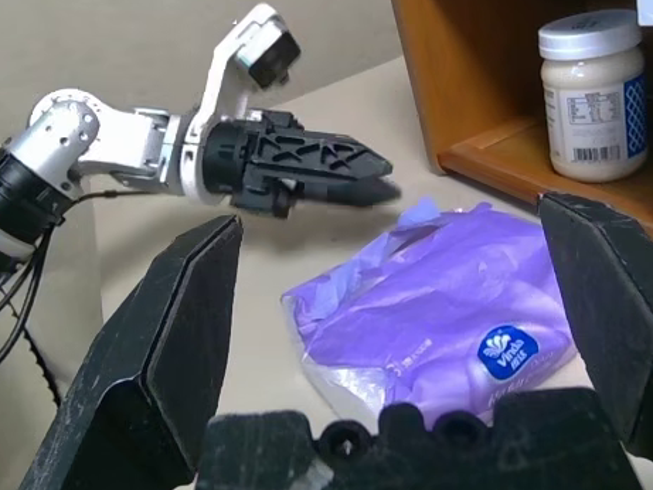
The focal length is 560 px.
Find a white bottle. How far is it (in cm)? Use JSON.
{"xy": [592, 68], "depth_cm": 32.8}
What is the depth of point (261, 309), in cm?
33.0
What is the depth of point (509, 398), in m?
0.062
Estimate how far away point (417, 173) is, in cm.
47.8
